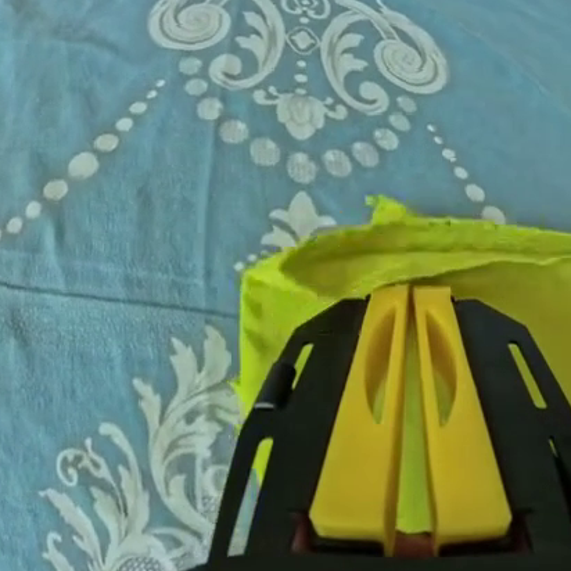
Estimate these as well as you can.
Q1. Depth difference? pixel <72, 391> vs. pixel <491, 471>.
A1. Approximately 14.1 cm.

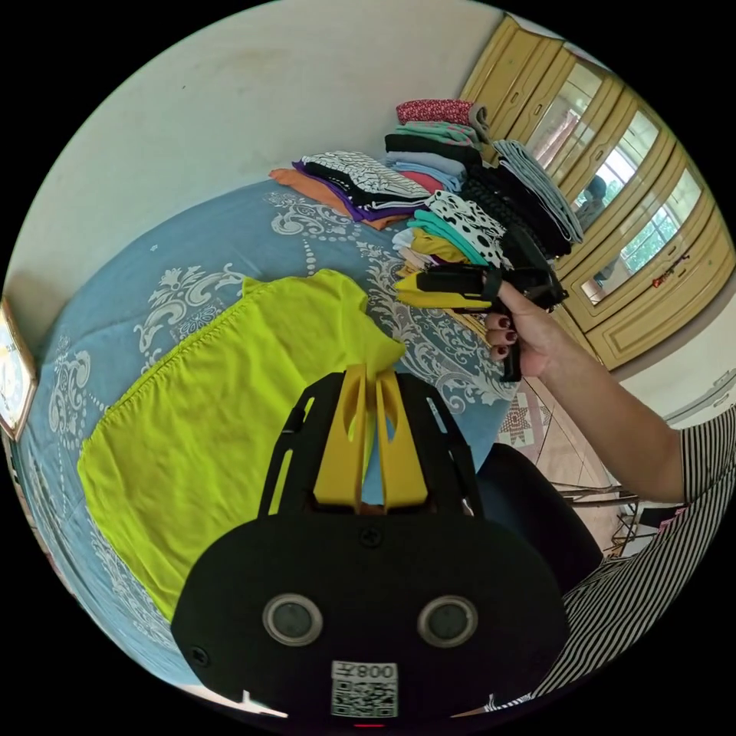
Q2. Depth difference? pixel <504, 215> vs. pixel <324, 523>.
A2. Approximately 48.5 cm.

